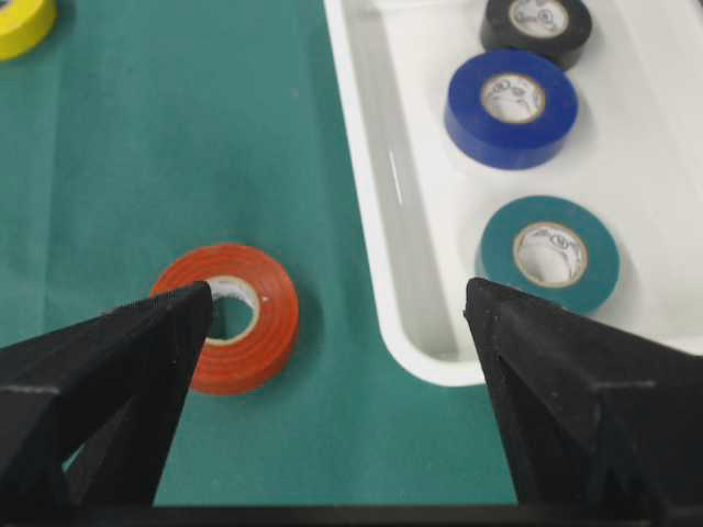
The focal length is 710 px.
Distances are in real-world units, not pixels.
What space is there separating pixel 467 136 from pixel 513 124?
2.6 centimetres

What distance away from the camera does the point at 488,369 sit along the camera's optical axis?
14.0cm

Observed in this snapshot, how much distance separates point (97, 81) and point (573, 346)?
392mm

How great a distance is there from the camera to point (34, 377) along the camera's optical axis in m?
0.10

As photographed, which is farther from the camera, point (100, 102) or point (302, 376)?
point (100, 102)

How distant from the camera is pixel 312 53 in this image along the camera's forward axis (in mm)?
443

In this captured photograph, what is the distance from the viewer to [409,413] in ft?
1.11

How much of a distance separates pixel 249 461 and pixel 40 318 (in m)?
0.13

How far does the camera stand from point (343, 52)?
0.39 m

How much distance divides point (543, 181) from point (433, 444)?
164 mm

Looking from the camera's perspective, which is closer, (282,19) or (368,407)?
(368,407)

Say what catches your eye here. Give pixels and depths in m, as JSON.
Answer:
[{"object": "red tape", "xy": [226, 318], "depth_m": 0.359}, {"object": "case", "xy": [416, 351], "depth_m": 0.313}]

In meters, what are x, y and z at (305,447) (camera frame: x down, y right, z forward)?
(0.080, -0.019, 0.331)

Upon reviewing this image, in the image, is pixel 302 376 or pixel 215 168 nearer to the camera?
pixel 302 376

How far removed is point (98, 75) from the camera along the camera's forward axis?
43.0 centimetres

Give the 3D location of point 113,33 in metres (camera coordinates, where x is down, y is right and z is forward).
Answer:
(-0.151, -0.146, 0.447)

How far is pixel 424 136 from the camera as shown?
16.30 inches

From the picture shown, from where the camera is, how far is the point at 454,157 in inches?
16.06
